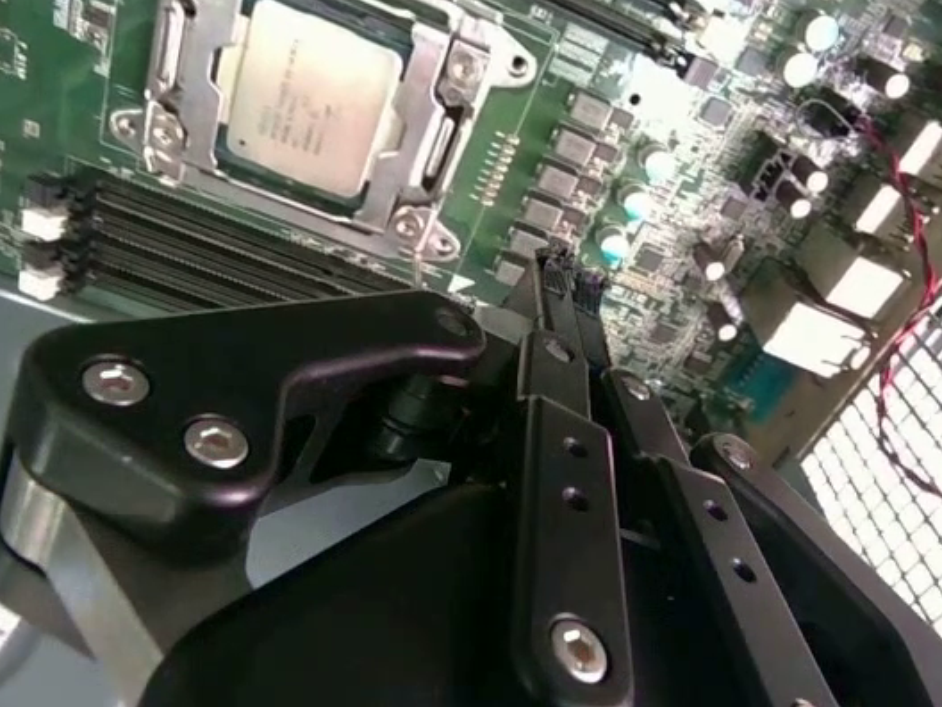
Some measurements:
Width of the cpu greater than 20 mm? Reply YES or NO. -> YES
